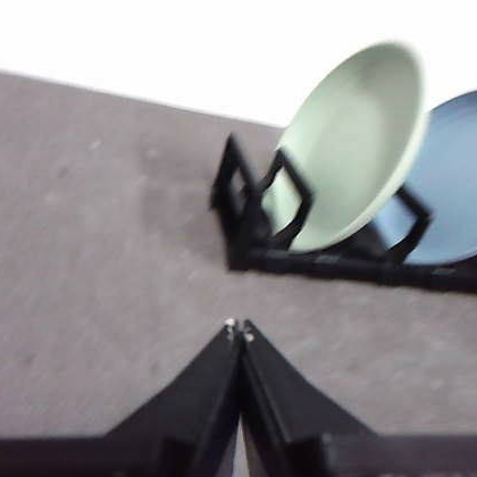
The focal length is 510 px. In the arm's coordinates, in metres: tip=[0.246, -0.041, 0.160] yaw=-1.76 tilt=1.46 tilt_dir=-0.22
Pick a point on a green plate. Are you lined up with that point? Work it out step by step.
Green plate: pixel (352, 144)
Where the gripper would land if it went straight down: below the picture
Gap right in the picture ≈ 0.120 m
Gap up in the picture ≈ 0.366 m
Picture right, in the arm's axes = (cos(yaw), sin(yaw)) = (cos(-1.76), sin(-1.76)) = (-0.188, -0.982)
Picture up, in the arm's axes = (-sin(yaw), cos(yaw)) = (0.982, -0.188)
Move = gap right × picture right + gap up × picture up = 0.120 × (-0.188, -0.982) + 0.366 × (0.982, -0.188) = (0.337, -0.187) m
Goal = tip + move = (0.246, -0.041) + (0.337, -0.187) = (0.583, -0.228) m
Length of the move = √(0.337² + (-0.187)²) = 0.385 m
Lined up (within 0.02 m)? 0.385 ≥ 0.02, so no
